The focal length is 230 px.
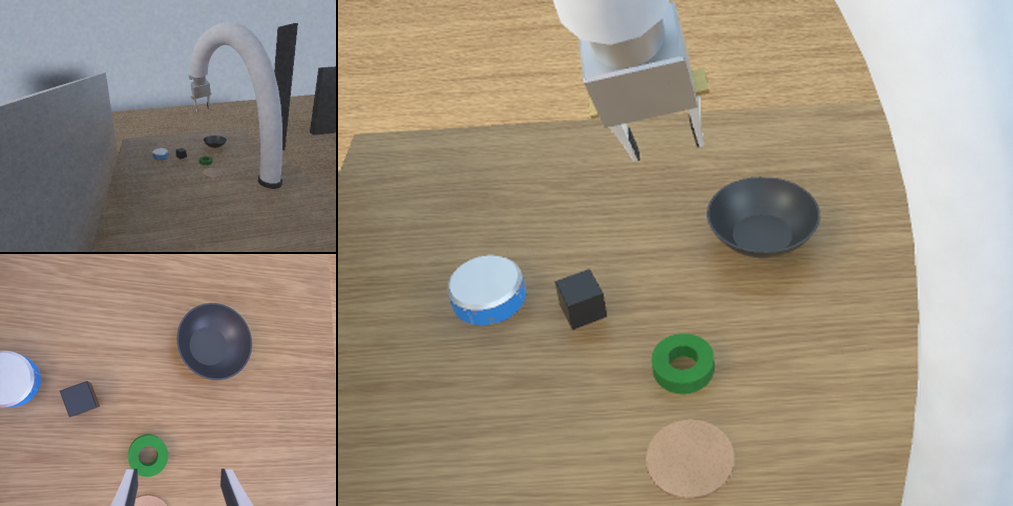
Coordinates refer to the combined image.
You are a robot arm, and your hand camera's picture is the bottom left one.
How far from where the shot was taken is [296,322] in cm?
47.0

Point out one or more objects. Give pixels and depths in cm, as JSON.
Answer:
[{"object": "block", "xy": [79, 398], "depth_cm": 34.7}, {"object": "can", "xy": [17, 379], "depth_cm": 34.3}, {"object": "bowl", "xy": [214, 341], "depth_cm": 43.3}]

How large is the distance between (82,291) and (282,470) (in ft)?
1.61

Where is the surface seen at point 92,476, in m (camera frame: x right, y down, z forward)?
(-0.124, 0.158, 0.378)

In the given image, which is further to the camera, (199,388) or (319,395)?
(319,395)

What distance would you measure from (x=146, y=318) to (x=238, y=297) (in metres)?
0.19

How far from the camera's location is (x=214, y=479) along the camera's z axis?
1.345 ft

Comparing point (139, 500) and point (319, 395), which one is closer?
point (139, 500)

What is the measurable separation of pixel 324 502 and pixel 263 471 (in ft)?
0.45

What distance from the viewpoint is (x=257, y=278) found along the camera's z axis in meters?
0.47

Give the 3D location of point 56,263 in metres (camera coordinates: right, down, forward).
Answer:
(-0.196, -0.204, 0.405)

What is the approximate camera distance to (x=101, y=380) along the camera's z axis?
1.301ft

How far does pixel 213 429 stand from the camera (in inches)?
16.50

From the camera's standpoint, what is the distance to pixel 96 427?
387 millimetres

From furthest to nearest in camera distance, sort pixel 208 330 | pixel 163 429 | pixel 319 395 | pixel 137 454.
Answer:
pixel 319 395
pixel 208 330
pixel 163 429
pixel 137 454

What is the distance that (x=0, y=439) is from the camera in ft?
1.19

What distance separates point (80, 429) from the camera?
383 mm

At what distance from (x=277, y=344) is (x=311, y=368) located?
0.09m
